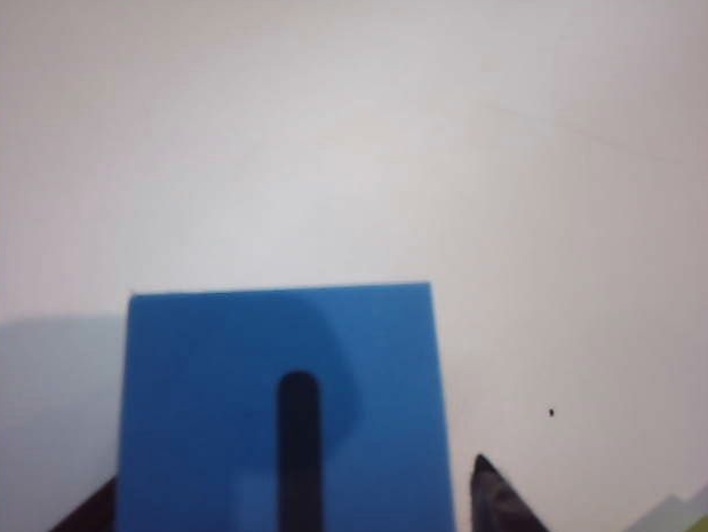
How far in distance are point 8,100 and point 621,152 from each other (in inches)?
6.99

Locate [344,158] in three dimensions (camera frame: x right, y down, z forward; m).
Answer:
(-0.003, -0.031, 0.149)

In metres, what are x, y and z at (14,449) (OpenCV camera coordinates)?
(-0.076, 0.041, 0.118)

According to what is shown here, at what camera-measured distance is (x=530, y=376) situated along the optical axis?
0.442 ft

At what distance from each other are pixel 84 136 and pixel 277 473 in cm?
11.2

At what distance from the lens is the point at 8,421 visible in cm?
11.9

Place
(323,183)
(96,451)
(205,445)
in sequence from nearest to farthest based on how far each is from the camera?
(205,445), (96,451), (323,183)

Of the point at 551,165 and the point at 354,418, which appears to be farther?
the point at 551,165

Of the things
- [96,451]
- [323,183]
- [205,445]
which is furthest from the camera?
[323,183]

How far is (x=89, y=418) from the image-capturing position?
0.121m

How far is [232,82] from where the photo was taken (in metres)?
0.153

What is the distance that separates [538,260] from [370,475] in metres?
0.090

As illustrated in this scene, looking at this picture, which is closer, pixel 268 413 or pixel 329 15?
pixel 268 413

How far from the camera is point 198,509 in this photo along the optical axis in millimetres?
72

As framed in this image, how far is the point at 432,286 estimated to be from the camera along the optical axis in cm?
14.0

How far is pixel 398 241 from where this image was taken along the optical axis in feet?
0.467

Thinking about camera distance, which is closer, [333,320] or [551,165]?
[333,320]

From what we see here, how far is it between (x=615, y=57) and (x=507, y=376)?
11.4 cm

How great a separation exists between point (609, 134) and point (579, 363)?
73 millimetres

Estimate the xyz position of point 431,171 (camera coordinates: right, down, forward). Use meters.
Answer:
(0.023, -0.028, 0.150)

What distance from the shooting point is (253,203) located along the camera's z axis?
0.465 feet

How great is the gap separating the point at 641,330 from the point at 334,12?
0.131 metres

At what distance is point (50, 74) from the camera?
14.7 cm
